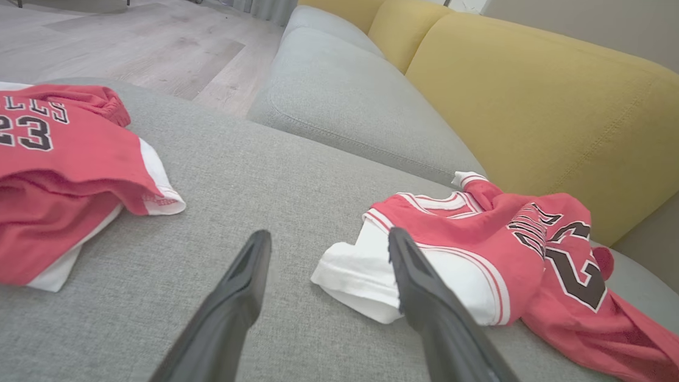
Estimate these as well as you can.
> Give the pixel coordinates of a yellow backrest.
(546, 102)
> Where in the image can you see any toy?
The camera can't see the toy from here.
